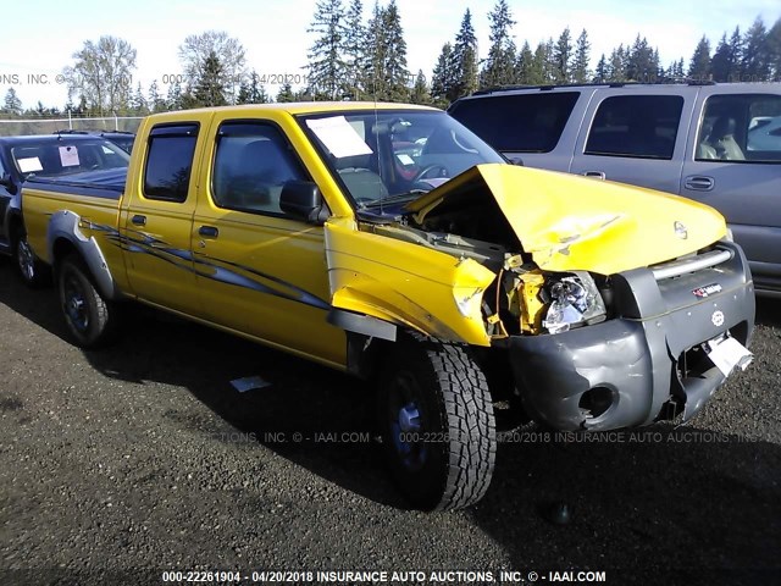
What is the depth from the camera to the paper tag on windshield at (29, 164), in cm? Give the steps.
Opposite edges: (18, 166), (41, 163)
Physical size across the view ≈ 27.2 cm
Apparent size = √((41 - 18)² + (166 - 163)²) = 23 px
Focal length ≈ 660 px
Distance from the camera = focal length × physical size / apparent size = 660 × 27.2 / 23 = 780.5 cm
